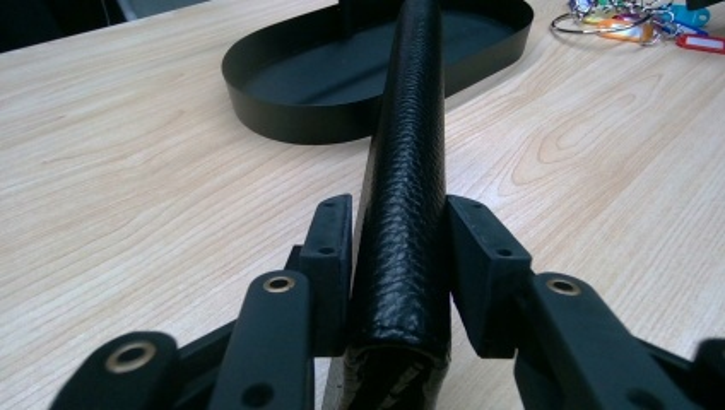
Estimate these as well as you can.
Query: Of the oval tray at x=259, y=106 and the long case at x=406, y=171, which sits deeper in the scene?
Result: The oval tray
Query: What's the range from the camera to the spot at pixel x=648, y=86 in centimeters?
Result: 29.8 centimetres
Query: Which is nearer in depth, the spot at pixel x=530, y=142 or the spot at pixel x=411, y=356?
Result: The spot at pixel x=411, y=356
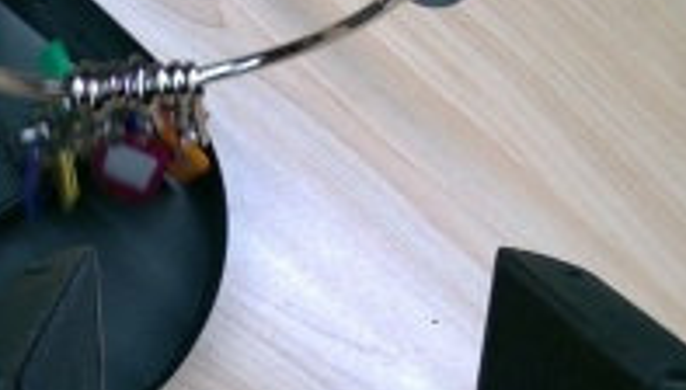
Query: Of the spot at pixel x=604, y=19 and the spot at pixel x=343, y=287, which sits deeper in the scene?
Result: The spot at pixel x=604, y=19
Query: What's the range from the camera to the spot at pixel x=193, y=210 in centimeters?
Result: 27.8 centimetres
Query: Which is nearer in depth, the spot at pixel x=611, y=214 or the spot at pixel x=255, y=280?
Result: The spot at pixel x=255, y=280
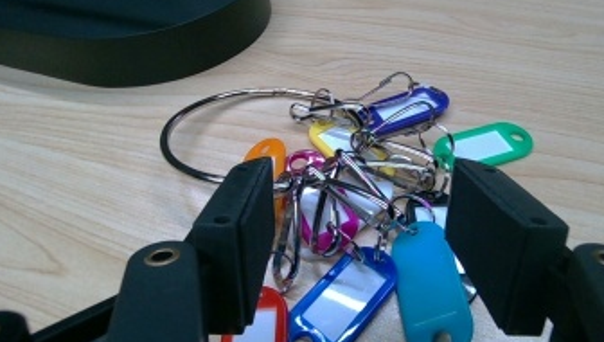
Query: Of the spot at pixel x=74, y=204 and the spot at pixel x=252, y=224, which sits deeper in the scene?
Result: The spot at pixel x=74, y=204
Query: What's the range from the camera to the spot at pixel x=83, y=76 in centimeters?
Result: 22.4 centimetres
Query: Which is nearer in depth, the spot at pixel x=583, y=161 or the spot at pixel x=290, y=261?
Result: The spot at pixel x=290, y=261
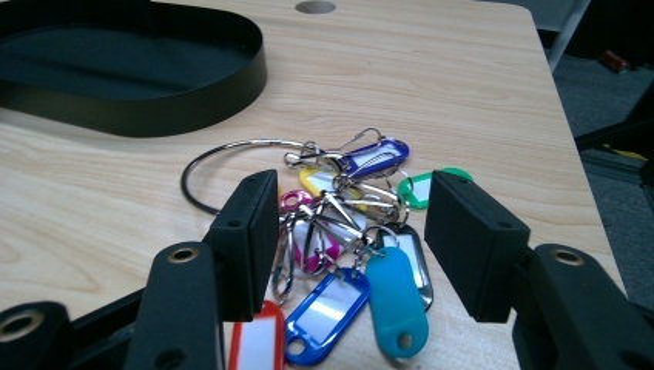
Query: Of the black oval tray at x=192, y=108 and the spot at pixel x=640, y=208, which sits deeper in the scene?
Result: The spot at pixel x=640, y=208
Query: What's the range from the camera to the spot at pixel x=57, y=273 in centimeters?
Result: 15.7 centimetres
Query: Which is nearer in depth, the spot at pixel x=645, y=159 or the spot at pixel x=563, y=68?
Result: The spot at pixel x=645, y=159
